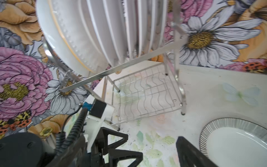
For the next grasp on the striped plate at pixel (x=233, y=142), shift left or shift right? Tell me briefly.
Easy: right.
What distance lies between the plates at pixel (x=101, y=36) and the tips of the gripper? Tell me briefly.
The plates at pixel (x=101, y=36) is 17.1cm away.
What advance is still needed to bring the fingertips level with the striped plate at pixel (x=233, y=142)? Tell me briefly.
13.7cm forward.
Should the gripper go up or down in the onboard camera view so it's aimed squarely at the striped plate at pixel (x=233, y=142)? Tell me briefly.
It's down.
